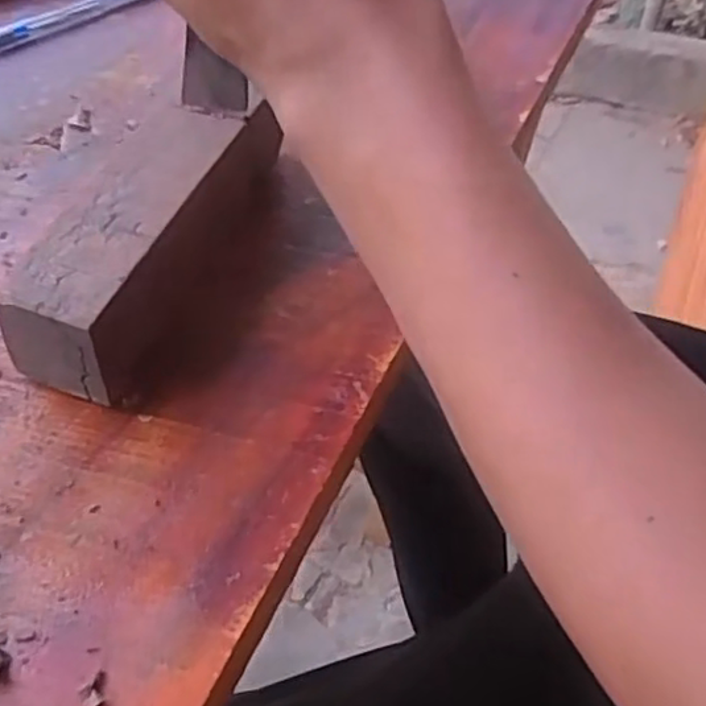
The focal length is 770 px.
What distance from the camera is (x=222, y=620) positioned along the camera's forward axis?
0.646ft

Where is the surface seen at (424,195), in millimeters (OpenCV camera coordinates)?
(17, -41, 215)

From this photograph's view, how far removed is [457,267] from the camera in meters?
0.213

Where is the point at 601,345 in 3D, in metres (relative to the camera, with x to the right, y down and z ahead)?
(0.062, -0.001, 0.215)

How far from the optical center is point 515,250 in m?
0.213

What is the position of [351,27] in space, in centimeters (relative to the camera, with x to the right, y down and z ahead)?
(-0.2, -8.6, 21.8)

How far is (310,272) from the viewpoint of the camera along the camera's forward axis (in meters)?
0.293

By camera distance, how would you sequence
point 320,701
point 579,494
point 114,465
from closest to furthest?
1. point 579,494
2. point 114,465
3. point 320,701

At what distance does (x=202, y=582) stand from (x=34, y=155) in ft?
0.739

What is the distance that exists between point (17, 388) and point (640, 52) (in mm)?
2161

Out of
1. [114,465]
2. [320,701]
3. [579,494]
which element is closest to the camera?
[579,494]

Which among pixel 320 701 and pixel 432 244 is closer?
pixel 432 244

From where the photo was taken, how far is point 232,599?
0.202 m

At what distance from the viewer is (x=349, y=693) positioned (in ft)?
1.434

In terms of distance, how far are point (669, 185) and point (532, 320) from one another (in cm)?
186.8

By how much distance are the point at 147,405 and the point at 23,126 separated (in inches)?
7.28

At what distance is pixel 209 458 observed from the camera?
23.2cm

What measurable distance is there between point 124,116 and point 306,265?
0.134m

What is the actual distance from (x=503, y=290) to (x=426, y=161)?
0.040m

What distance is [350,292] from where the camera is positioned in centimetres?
28.9

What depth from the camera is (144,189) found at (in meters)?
0.254

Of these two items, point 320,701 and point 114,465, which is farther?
point 320,701

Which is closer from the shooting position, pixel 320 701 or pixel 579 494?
pixel 579 494
